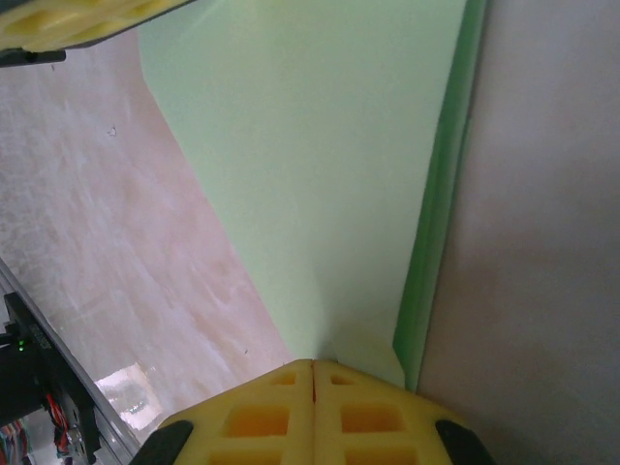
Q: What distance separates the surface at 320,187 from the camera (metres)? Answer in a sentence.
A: The camera is separated from the surface at 320,187 by 0.079 m.
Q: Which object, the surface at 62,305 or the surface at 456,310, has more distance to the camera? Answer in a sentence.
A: Out of the surface at 62,305 and the surface at 456,310, the one further from the camera is the surface at 62,305.
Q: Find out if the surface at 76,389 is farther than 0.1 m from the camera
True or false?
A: true
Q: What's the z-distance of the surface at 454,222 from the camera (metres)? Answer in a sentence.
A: The camera sees the surface at 454,222 at a depth of 0.062 m.
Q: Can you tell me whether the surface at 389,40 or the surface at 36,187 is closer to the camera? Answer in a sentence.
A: Between the surface at 389,40 and the surface at 36,187, the one more in the foreground is the surface at 389,40.
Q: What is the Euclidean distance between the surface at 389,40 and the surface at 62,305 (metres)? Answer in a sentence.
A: The surface at 389,40 and the surface at 62,305 sit about 0.281 m from each other.
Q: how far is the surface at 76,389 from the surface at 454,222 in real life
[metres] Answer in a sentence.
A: Going straight from the surface at 454,222 to the surface at 76,389 covers 0.321 m.
